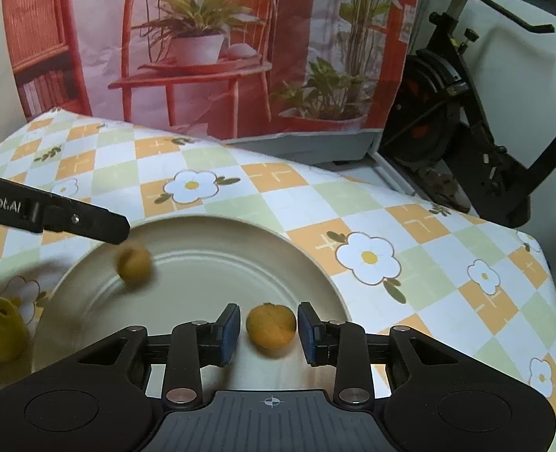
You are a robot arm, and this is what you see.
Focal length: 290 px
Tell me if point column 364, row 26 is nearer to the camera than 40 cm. No.
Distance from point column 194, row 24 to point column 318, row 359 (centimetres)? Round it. 79 cm.
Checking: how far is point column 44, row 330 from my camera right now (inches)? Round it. 5 in.
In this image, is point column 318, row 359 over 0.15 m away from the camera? No.
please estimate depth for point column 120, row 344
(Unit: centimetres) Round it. 8 cm.
